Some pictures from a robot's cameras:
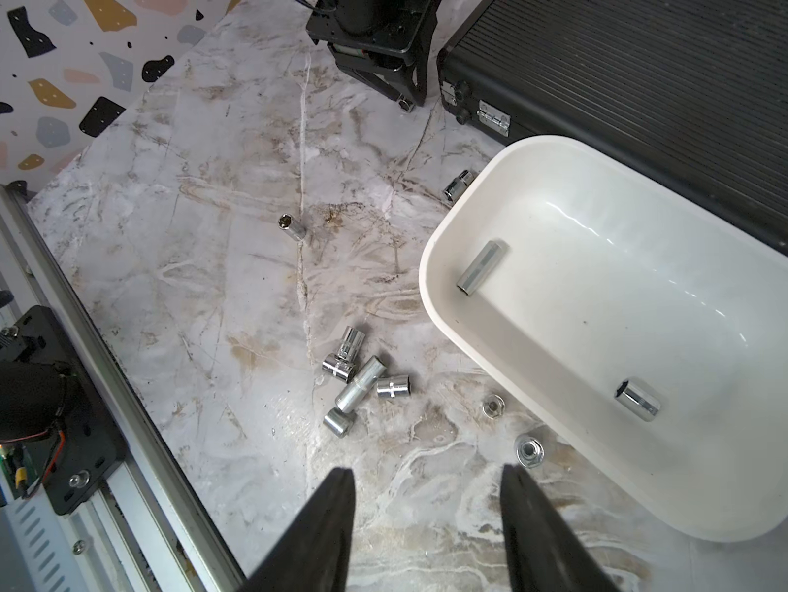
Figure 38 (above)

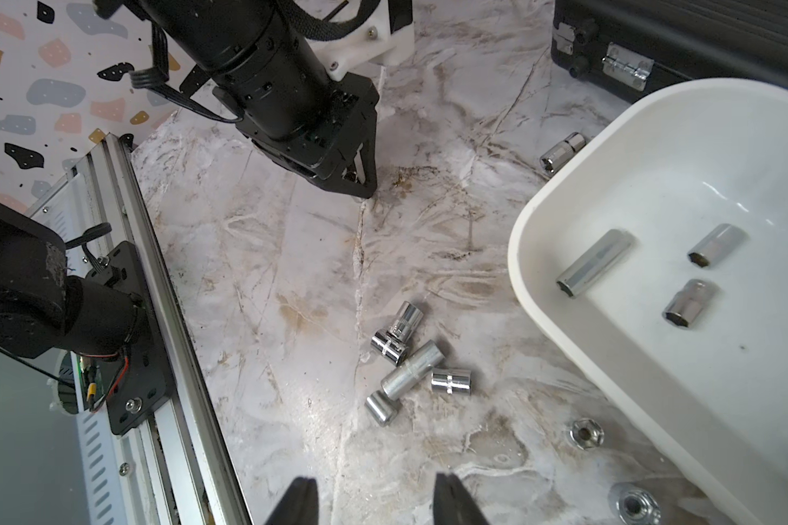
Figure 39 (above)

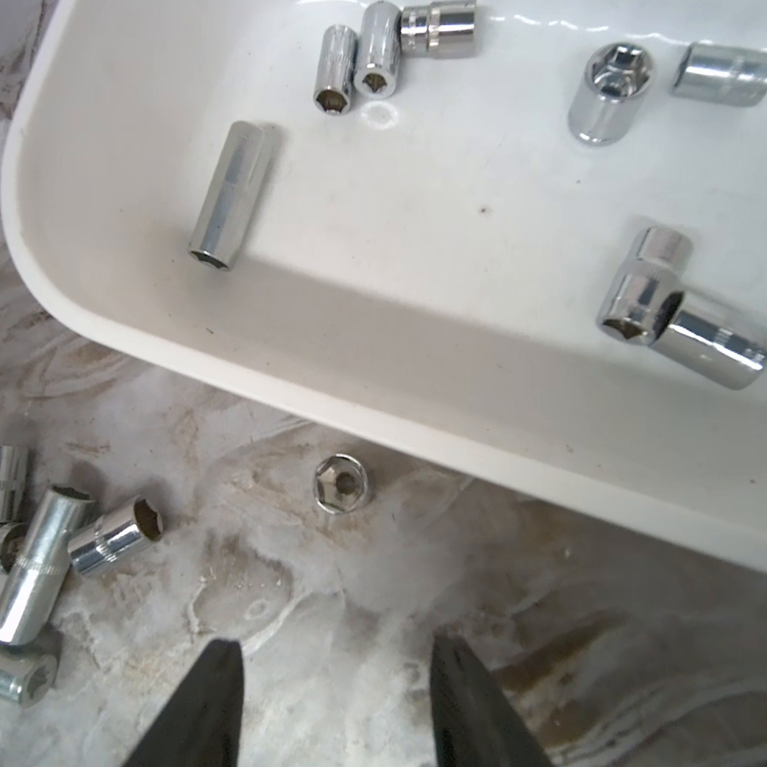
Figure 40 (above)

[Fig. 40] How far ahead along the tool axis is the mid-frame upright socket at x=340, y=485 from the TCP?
2.8 inches
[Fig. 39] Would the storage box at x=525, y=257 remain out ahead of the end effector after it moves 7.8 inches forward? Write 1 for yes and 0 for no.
0
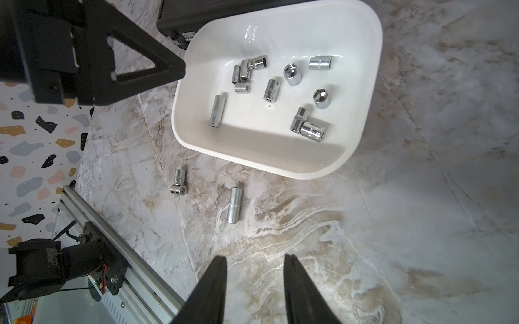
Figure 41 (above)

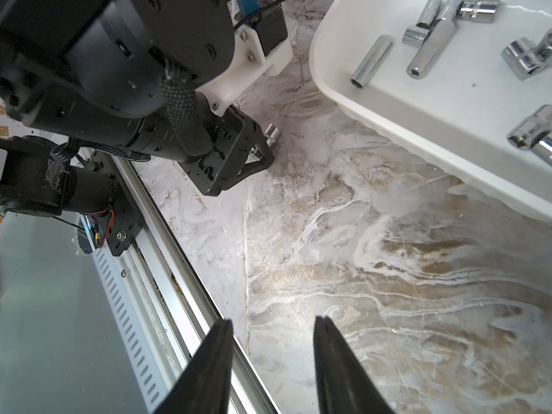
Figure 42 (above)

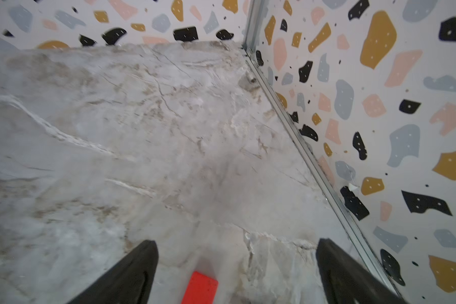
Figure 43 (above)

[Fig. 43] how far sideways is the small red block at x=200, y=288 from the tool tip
left by 1.5 inches
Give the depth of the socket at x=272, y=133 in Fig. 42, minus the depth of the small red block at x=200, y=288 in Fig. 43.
5.0 inches
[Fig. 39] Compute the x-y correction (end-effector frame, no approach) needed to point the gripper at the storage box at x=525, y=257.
right by 3.4 inches, up by 0.2 inches
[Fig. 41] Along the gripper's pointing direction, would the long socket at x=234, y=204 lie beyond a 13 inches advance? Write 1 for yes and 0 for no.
0
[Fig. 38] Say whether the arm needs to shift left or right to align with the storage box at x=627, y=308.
right
